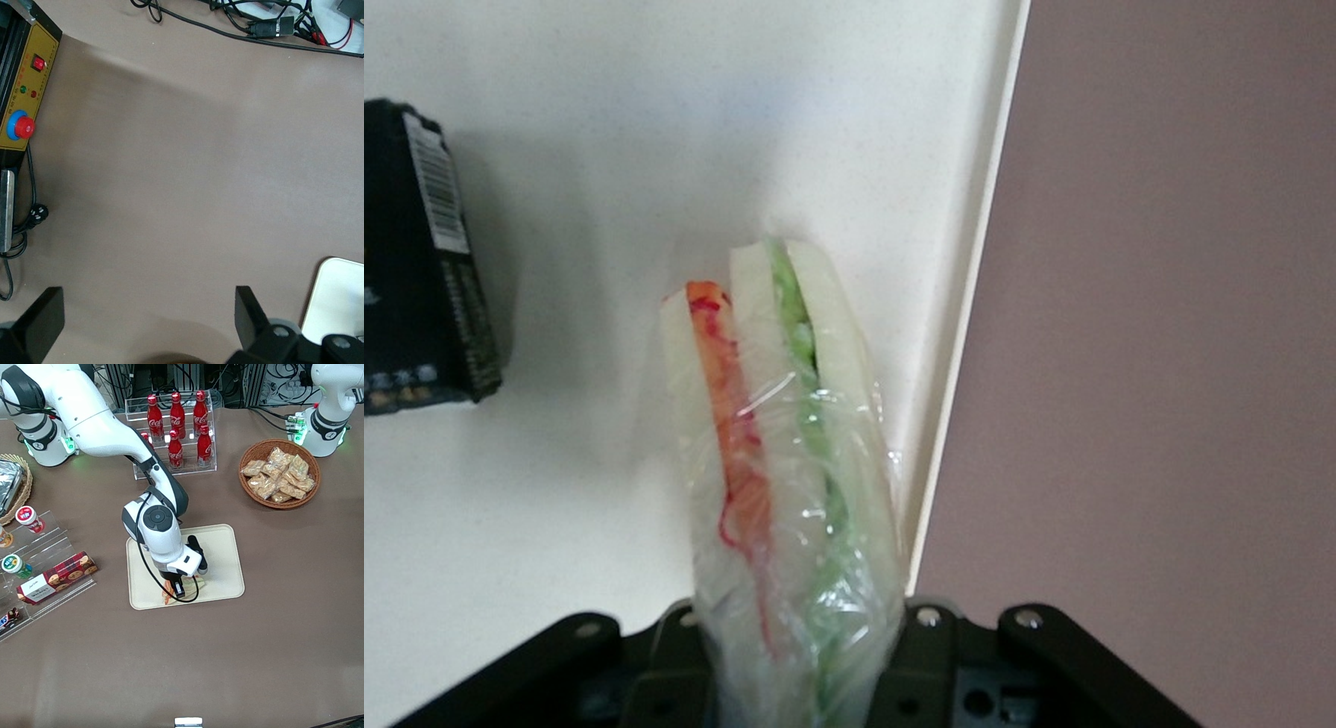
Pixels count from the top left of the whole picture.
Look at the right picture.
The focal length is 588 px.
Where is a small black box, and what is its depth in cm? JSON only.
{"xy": [425, 257], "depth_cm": 14.1}
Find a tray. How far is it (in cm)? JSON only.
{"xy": [669, 136], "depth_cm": 17.6}
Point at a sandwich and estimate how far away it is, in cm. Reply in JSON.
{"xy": [775, 470], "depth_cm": 12.5}
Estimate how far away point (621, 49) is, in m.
0.170
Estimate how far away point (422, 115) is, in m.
0.149
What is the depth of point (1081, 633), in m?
0.100
